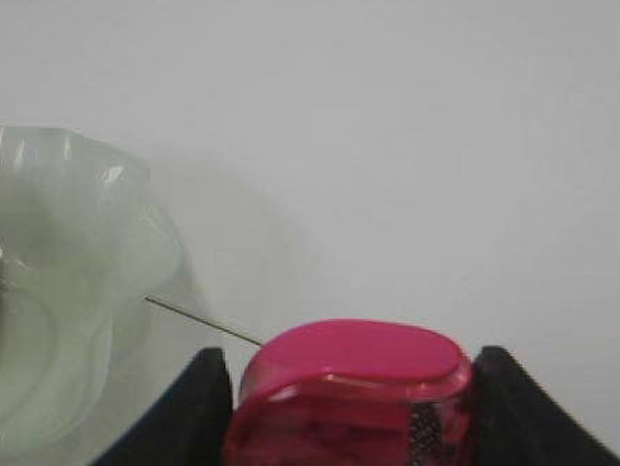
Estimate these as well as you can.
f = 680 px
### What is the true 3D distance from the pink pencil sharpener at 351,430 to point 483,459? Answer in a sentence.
The direct distance between the pink pencil sharpener at 351,430 and point 483,459 works out to 0.8 in.

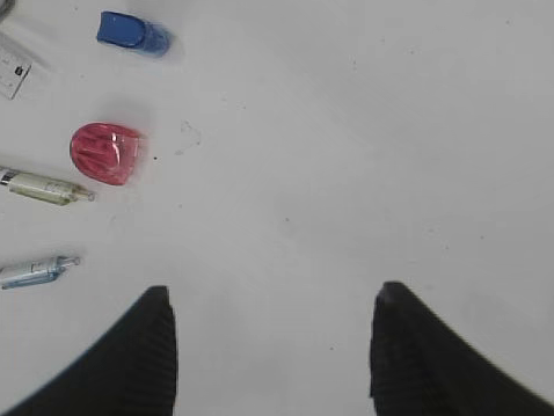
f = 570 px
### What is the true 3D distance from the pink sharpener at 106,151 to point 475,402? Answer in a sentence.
The direct distance between the pink sharpener at 106,151 and point 475,402 works out to 12.7 in.

